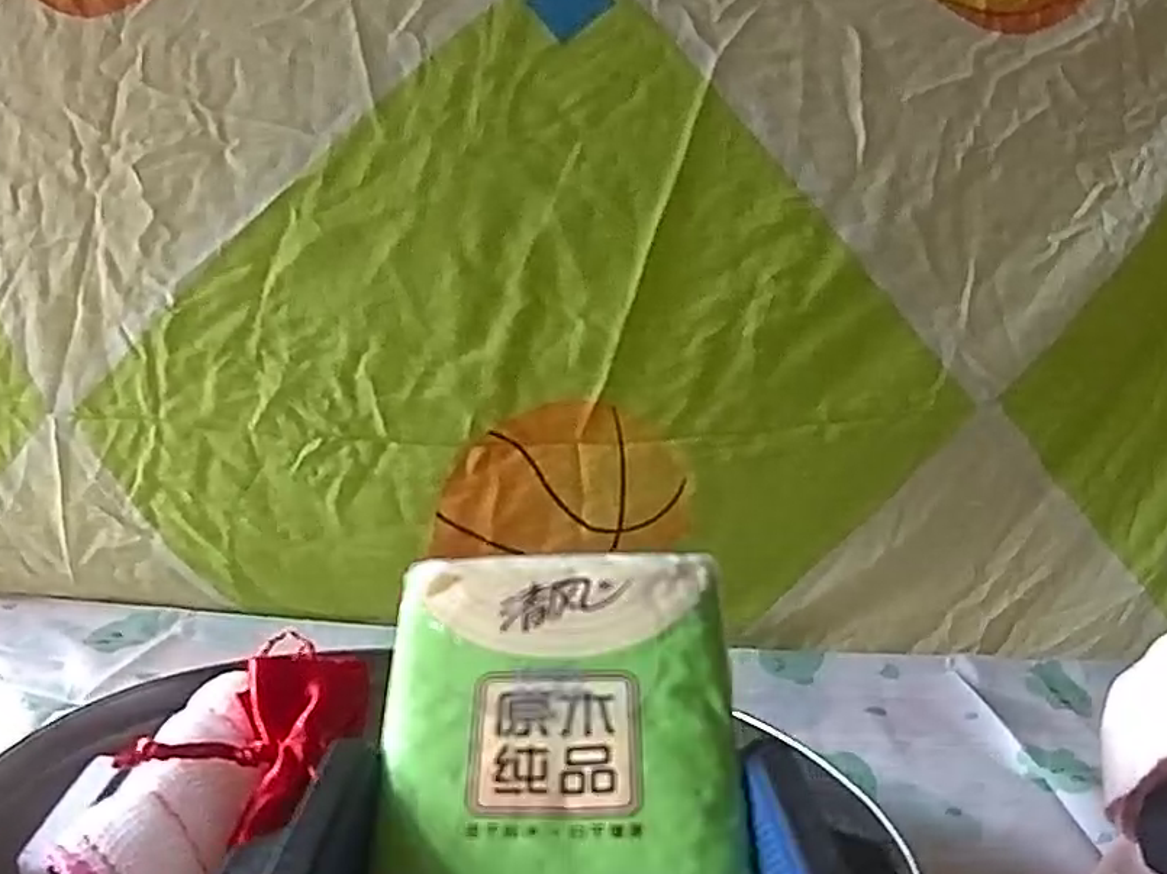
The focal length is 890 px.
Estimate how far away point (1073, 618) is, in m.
0.531
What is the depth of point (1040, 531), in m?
0.519
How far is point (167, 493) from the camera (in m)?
0.502
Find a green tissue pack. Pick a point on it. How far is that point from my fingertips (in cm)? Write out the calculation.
Where the fingertips would meet: at (553, 768), depth ≈ 13.1 cm
Green tissue pack: at (561, 845), depth ≈ 10.4 cm
Forward = object depth - fingertip depth = 10.4 - 13.1 = -2.7 cm
Right of the fingertips ≈ 0.1 cm
Down from the fingertips ≈ 0.3 cm
Distance = sqrt(forward^2 + right^2 + down^2) = sqrt((-2.7)^2 + 0.1^2 + 0.3^2) = 2.7 cm
